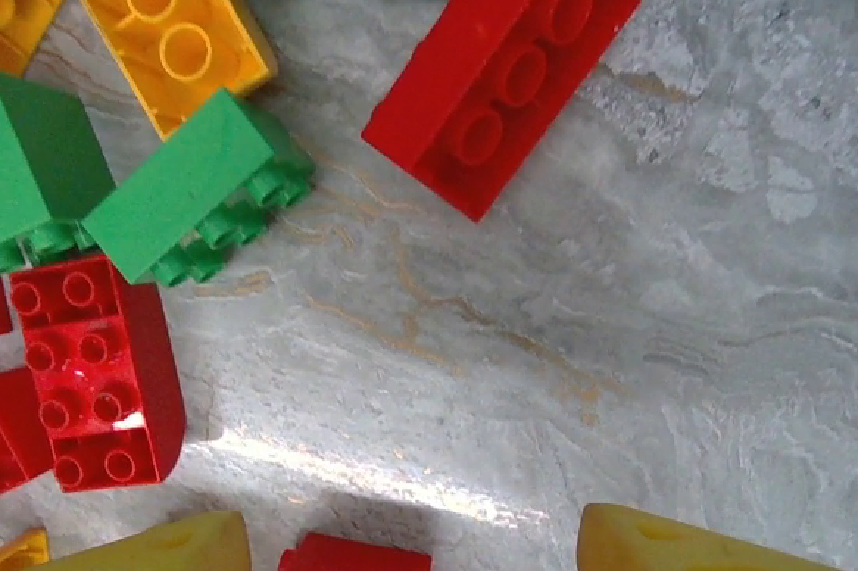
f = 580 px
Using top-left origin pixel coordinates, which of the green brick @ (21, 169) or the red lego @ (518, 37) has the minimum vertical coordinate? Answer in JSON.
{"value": "the red lego"}
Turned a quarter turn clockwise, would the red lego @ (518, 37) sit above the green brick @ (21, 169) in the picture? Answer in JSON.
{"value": "no"}
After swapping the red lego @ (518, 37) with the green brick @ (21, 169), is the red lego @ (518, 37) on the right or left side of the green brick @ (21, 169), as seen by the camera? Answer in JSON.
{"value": "left"}
